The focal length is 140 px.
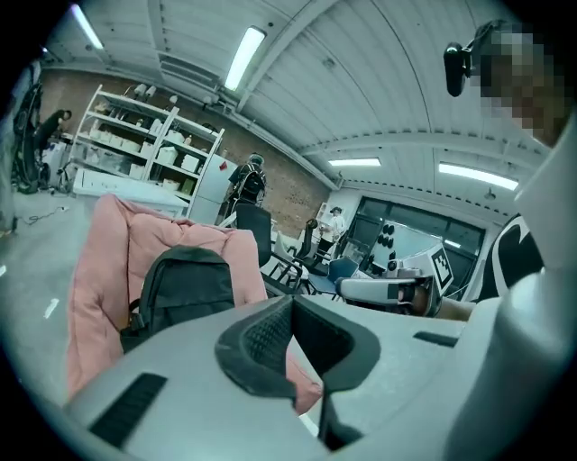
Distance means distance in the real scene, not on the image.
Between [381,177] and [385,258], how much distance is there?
7.314ft

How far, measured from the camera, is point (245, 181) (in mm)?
1729

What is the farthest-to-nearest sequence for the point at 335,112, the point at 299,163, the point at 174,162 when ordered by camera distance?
the point at 299,163, the point at 174,162, the point at 335,112

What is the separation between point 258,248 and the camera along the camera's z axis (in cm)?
103.6

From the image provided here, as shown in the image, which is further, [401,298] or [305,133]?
[305,133]

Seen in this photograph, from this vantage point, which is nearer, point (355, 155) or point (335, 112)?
point (335, 112)

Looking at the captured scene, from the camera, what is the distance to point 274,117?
2.58m

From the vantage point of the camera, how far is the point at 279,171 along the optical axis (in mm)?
3701

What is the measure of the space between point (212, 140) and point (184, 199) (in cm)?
136.1

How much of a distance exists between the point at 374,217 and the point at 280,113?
378.0 cm

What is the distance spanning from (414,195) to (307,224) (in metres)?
3.11

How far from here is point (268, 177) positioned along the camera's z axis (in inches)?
140.94

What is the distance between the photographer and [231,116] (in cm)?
238.1

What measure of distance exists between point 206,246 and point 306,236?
1685 millimetres

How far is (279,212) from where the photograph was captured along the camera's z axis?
410.0cm

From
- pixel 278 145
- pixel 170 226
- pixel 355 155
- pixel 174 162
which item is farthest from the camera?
pixel 278 145

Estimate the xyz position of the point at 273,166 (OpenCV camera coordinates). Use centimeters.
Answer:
(-44.8, -178.1, 354.9)

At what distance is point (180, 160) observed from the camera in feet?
6.93

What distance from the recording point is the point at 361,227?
4069 millimetres

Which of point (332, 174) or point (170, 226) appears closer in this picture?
point (170, 226)

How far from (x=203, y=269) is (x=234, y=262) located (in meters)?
0.23

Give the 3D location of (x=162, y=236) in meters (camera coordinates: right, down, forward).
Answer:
(-0.437, 0.021, 0.368)

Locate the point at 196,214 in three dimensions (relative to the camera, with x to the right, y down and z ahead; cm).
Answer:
(-184.8, -31.0, 240.1)
